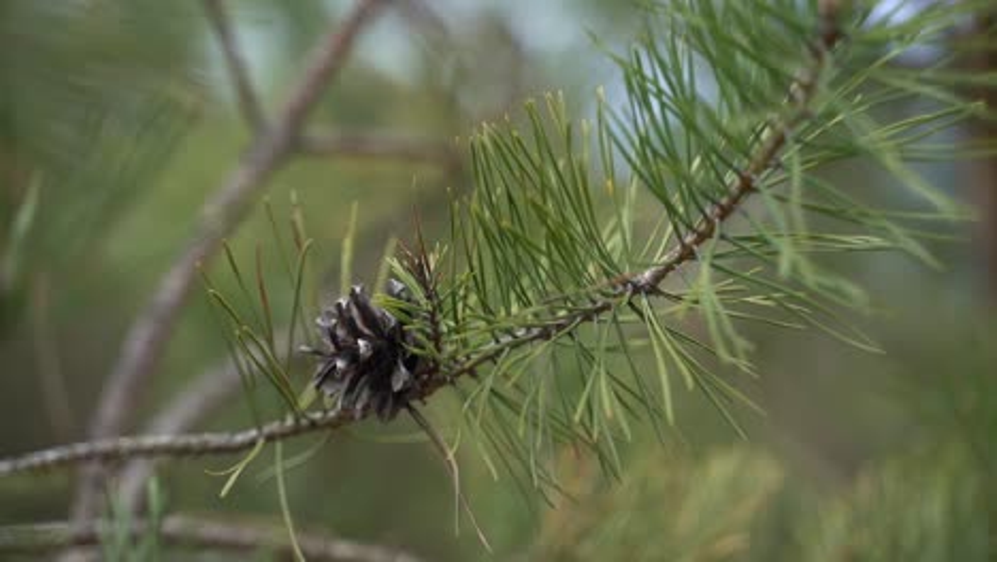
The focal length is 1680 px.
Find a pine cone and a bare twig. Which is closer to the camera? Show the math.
Pine cone: at (365, 356), depth ≈ 47.7 cm
Bare twig: at (380, 147), depth ≈ 84.8 cm
Depths: 47.7 < 84.8
Answer: pine cone
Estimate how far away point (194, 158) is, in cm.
104.5
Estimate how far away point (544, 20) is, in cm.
113.1
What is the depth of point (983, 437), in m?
0.72
